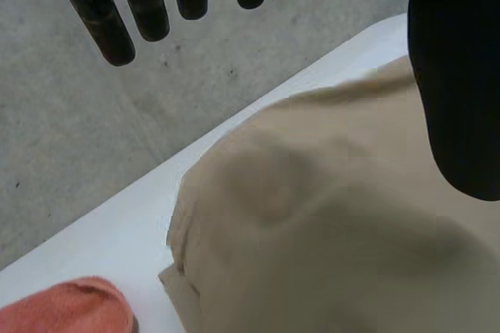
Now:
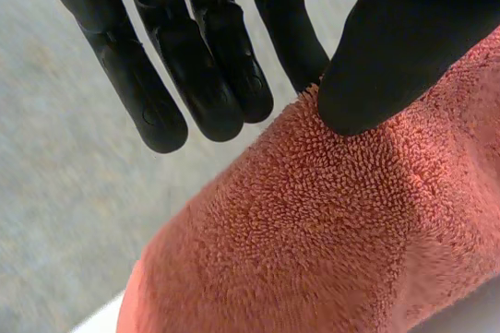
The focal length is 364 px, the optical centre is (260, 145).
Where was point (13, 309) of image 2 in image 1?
out of view
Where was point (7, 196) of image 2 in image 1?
out of view
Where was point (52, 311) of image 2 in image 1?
out of view
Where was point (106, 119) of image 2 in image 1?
out of view
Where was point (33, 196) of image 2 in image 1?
out of view
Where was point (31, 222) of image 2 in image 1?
out of view
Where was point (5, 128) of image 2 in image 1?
out of view
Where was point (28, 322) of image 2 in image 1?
out of view
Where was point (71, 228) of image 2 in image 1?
out of view
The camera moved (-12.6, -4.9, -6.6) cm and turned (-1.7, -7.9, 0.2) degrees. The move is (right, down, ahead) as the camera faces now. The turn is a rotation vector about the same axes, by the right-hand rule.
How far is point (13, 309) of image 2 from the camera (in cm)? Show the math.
Same point in image 1: out of view, so can't triangulate
Depth ≈ 58.9 cm
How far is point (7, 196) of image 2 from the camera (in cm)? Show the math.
Same point in image 1: out of view, so can't triangulate
Depth ≈ 57.3 cm
